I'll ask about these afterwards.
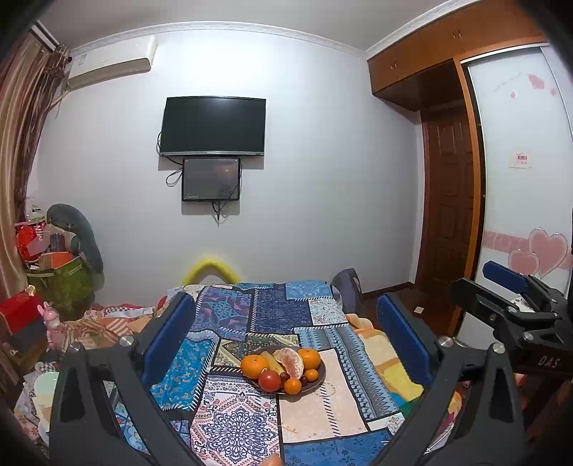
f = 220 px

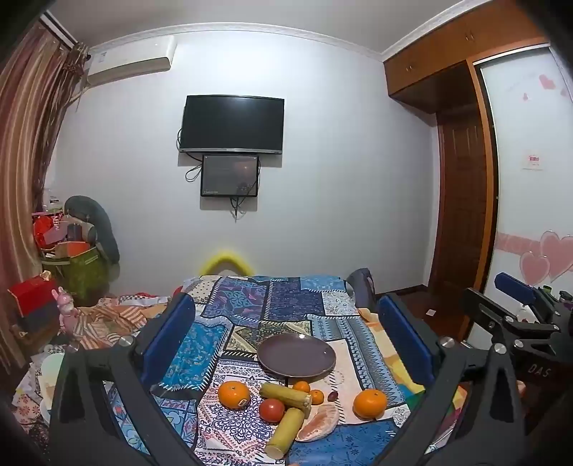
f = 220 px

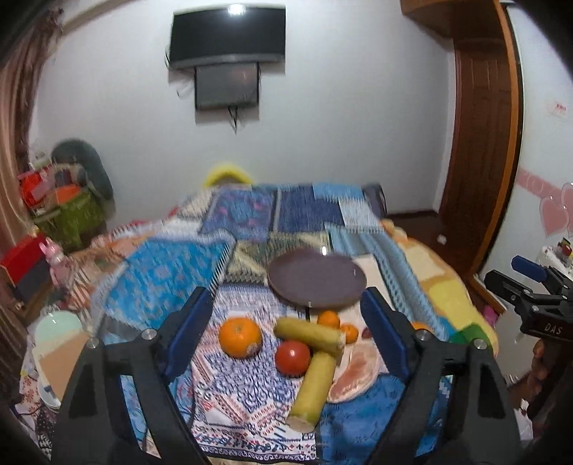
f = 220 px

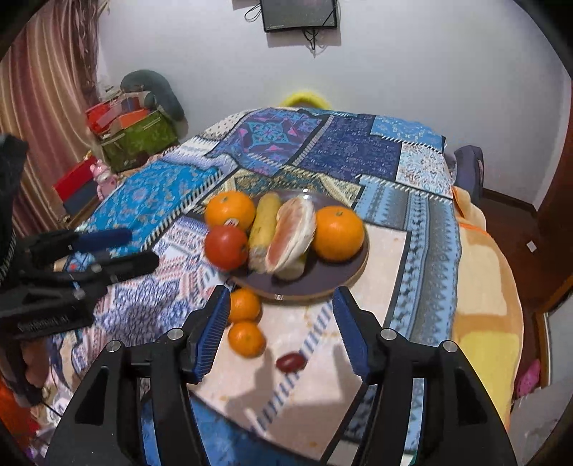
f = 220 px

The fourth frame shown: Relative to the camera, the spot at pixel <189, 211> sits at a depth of 0.36 meters.
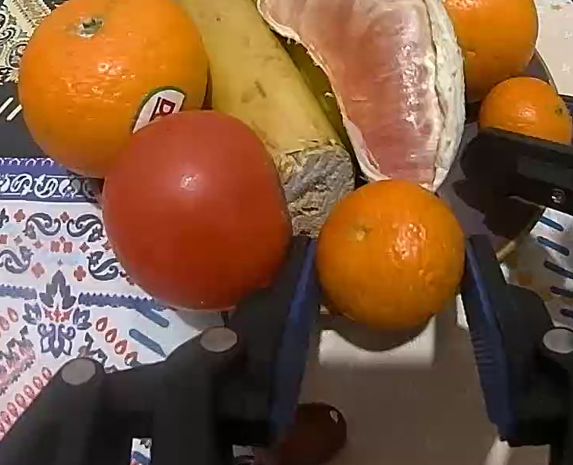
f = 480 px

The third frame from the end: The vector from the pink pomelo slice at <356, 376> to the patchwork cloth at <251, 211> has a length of 0.54 meters.
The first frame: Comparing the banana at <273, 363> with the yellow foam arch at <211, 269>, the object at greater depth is the yellow foam arch.
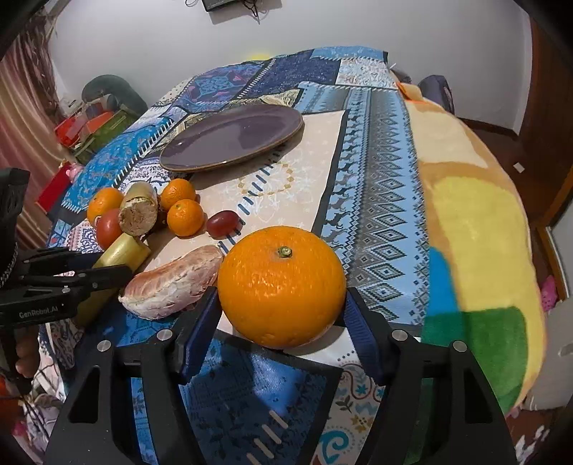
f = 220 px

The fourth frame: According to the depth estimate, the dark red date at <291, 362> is 0.18 meters from the camera.
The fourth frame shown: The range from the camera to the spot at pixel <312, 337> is 0.20 meters.
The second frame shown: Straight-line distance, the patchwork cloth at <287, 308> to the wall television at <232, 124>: 1.26 meters.
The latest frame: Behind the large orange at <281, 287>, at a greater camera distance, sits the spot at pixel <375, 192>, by 0.08 meters.
